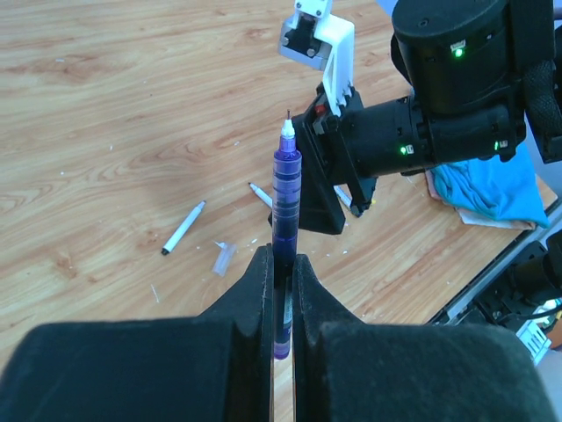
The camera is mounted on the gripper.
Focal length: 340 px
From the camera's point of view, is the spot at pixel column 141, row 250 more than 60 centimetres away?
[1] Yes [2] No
[2]
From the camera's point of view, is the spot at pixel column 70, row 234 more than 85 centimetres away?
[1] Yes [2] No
[2]
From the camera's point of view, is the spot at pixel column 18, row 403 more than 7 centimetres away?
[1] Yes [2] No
[2]
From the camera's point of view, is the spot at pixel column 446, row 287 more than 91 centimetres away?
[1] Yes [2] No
[2]
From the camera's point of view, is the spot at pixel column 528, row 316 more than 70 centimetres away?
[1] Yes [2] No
[2]
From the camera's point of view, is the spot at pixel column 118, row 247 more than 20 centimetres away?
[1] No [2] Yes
[2]
